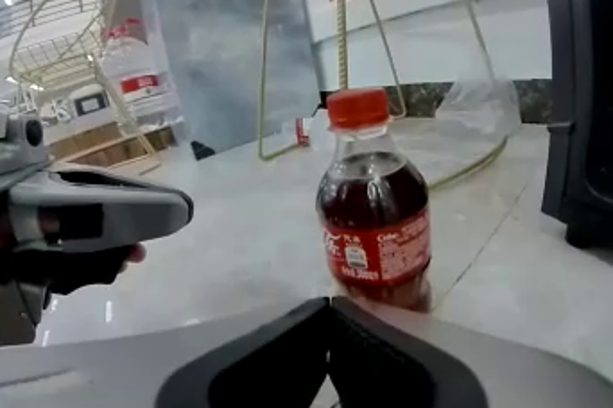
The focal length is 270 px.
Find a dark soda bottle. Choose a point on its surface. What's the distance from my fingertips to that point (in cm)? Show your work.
Where the fingertips would meet: pixel (311, 294), depth ≈ 10.7 cm
Dark soda bottle: pixel (370, 195), depth ≈ 11.6 cm
Forward = object depth − fingertip depth = 11.6 − 10.7 = 0.9 cm
Right of the fingertips ≈ 2.5 cm
Down from the fingertips ≈ -4.1 cm
Total distance = √(forward² + right² + down²) = √(0.9² + 2.5² + (-4.1)²) = 4.9 cm
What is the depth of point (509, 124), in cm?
46.5
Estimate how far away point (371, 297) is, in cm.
12.7
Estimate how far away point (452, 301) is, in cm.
17.6
